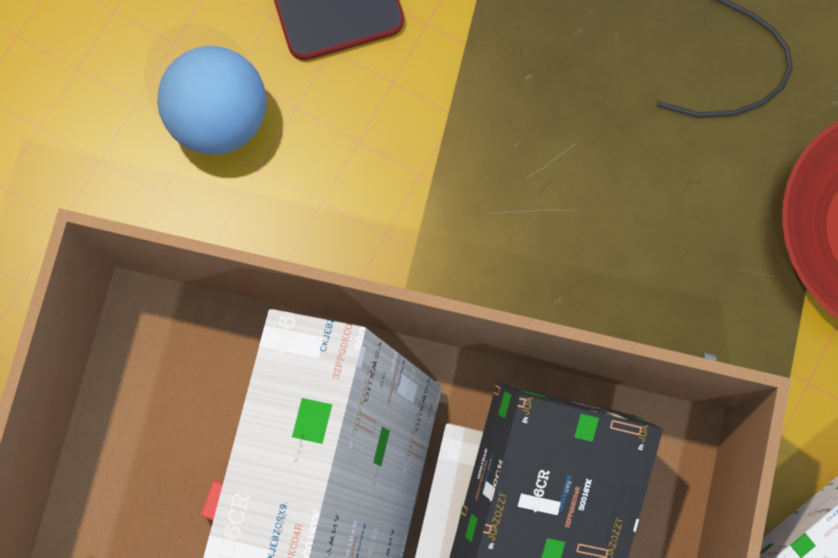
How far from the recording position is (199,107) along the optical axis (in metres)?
0.77

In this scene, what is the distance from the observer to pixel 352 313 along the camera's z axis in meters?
0.77

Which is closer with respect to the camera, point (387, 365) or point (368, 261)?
point (387, 365)

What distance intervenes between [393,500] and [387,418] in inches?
2.43

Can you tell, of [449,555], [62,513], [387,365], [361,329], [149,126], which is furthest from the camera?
[149,126]

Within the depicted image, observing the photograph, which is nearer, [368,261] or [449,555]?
[449,555]

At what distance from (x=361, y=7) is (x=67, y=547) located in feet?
1.26

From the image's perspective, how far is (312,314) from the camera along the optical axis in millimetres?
809

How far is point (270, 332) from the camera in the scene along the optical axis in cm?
64.3

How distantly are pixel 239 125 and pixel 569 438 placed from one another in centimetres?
27.4

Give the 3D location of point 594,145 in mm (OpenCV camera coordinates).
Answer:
(113, -86, 835)

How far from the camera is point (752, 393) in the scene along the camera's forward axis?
721 mm

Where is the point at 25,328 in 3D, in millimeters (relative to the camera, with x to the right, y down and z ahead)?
(-207, 26, 687)

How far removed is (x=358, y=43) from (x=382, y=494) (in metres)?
0.30

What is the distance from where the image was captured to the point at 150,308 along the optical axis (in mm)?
809

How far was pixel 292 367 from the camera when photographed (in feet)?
2.08

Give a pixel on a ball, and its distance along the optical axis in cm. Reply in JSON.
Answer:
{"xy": [211, 100], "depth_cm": 77.2}

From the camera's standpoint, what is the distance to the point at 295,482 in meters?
0.62
